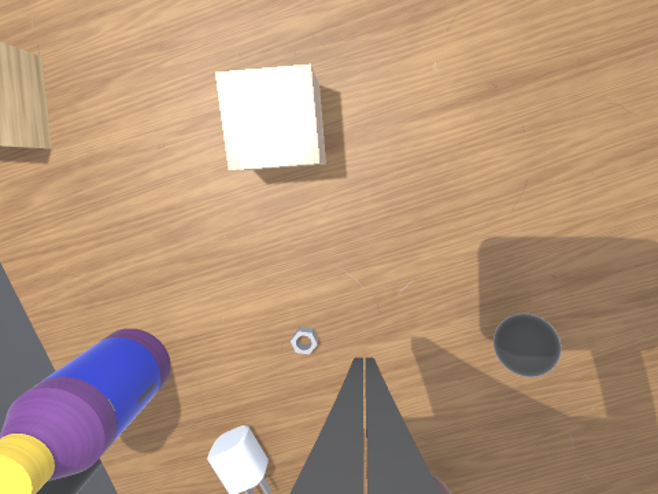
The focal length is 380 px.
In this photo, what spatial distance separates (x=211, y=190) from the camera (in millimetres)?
253

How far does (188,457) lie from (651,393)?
1.133ft

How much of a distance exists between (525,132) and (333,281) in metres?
0.156

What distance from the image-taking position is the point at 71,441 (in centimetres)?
19.6

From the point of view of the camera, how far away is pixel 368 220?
9.83 inches

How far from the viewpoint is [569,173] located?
23.5 centimetres

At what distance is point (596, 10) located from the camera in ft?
0.707

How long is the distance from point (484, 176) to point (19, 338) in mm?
1656

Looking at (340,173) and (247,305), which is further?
(247,305)

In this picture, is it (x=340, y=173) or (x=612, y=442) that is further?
(x=612, y=442)

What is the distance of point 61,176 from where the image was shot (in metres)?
0.257

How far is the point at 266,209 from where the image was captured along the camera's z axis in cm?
25.3

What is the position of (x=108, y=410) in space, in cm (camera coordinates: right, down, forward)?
(-11.9, 8.9, 21.3)

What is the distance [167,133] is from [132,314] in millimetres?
128

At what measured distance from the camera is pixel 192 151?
24.8cm

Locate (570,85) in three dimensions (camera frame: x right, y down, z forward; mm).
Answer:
(148, -99, 225)
